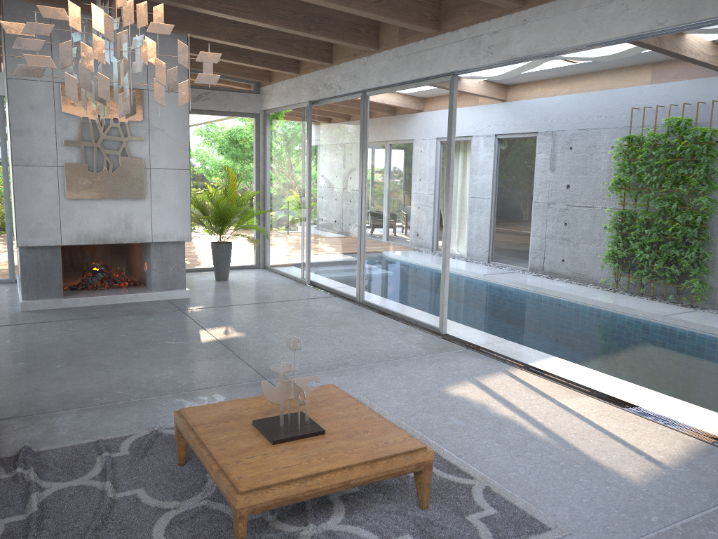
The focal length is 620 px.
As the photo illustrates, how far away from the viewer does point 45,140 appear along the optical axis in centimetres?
727

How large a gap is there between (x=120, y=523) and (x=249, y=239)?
6.75 meters

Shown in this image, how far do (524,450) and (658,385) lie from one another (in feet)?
7.13

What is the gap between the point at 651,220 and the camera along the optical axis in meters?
8.88

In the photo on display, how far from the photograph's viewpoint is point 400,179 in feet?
24.0

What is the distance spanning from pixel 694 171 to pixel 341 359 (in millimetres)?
5605

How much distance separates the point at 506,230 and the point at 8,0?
8.60m

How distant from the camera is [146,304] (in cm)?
790

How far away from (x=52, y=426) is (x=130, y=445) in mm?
687

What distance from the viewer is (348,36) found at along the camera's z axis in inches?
277

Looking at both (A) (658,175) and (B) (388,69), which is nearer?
(B) (388,69)

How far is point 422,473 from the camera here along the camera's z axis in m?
3.17

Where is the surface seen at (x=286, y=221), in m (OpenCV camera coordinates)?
(-1.18, -0.78, 10.13)

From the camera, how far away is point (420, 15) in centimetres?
612

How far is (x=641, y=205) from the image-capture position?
29.3ft

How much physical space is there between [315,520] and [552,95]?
9.39 metres

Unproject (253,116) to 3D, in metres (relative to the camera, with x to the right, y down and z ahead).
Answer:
(-1.80, -2.61, 10.62)

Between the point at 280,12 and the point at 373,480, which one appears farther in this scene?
the point at 280,12

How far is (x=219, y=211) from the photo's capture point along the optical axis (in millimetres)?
9458

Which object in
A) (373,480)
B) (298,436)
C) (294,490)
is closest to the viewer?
(294,490)

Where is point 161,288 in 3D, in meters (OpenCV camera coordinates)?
(-2.64, 0.25, 8.31)

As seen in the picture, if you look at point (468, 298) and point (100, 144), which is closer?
point (100, 144)

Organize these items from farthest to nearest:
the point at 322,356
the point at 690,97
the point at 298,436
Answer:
the point at 690,97
the point at 322,356
the point at 298,436
